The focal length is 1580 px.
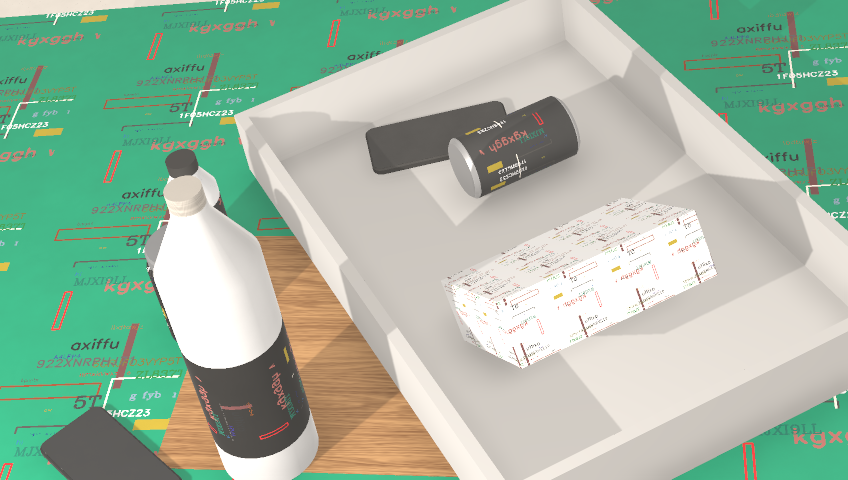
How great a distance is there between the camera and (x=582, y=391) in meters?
1.401

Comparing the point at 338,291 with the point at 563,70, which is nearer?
the point at 338,291

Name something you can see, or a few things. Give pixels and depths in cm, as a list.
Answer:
- bottle [233,339]: 125.5 cm
- can [514,146]: 157.6 cm

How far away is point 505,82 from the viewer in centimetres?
174.5

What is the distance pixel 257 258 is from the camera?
124.4 cm

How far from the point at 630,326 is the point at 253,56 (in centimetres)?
63.9

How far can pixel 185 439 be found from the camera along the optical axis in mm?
1434

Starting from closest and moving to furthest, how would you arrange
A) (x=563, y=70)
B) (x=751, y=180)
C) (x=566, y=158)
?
(x=751, y=180) → (x=566, y=158) → (x=563, y=70)

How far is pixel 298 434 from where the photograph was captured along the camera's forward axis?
1360 millimetres

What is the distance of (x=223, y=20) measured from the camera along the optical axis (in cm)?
192.5

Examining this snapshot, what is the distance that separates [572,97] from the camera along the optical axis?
5.603 ft

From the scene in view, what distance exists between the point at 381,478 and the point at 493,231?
315mm

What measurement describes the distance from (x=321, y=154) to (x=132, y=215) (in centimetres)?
21.2

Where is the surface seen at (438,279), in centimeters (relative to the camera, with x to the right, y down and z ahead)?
(1.4, 3.8, 153.3)

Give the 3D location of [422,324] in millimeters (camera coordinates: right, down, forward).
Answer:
(-1, 80, 1492)

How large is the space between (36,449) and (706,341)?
62.1 cm

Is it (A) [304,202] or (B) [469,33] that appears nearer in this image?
(A) [304,202]

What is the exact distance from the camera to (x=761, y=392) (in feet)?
4.282
